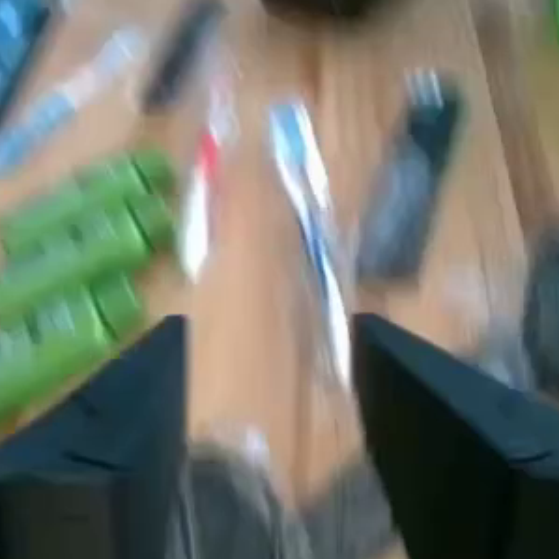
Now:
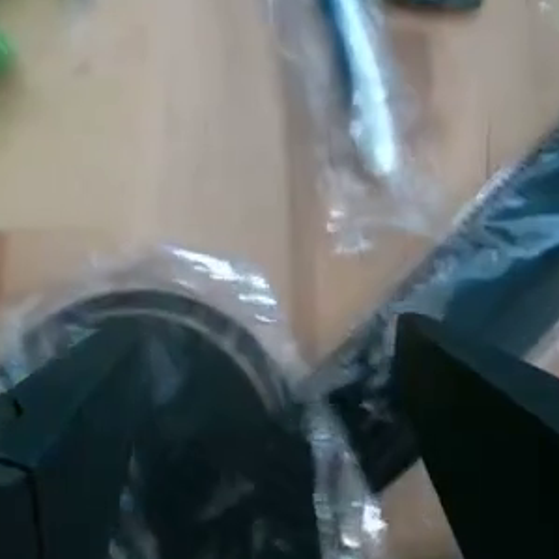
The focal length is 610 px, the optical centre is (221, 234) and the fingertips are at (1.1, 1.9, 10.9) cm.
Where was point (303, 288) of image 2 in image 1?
[299, 454]
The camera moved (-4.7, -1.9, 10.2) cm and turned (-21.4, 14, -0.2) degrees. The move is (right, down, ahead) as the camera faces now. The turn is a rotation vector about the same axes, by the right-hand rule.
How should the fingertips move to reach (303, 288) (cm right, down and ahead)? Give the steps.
Match in image 1: (299, 454)
Lens distortion: small
Corrected for the turn = (299, 454) rotated by (21.4, -14, 0.2) degrees = (147, 216)
Disparity in x = 147 − 303 = -156 px
Pixels from centre = 147 − 221 = -74 px
Depth = (focal length × move right − pixels from centre × move ahead) ÷ disparity = (610 × (-4.7) − (-74) × 10.2) ÷ (-156) = (-2867 − (-754.8)) ÷ (-156) = -2112.2 ÷ (-156) = 13.5 cm
Right of the camera = (x − centre x) × depth ÷ focal length = (303 − 221) × 13.5 ÷ 610 = 1.8 cm
Down from the camera = (y − centre y) × depth ÷ focal length = (288 − 234) × 13.5 ÷ 610 = 1.2 cm
Offset = (right, down, depth) − fingertips = (1.8, 1.2, 13.5) − (1.1, 1.9, 10.9) = (0.7, -0.7, 2.6) cm
Between the fingers? no
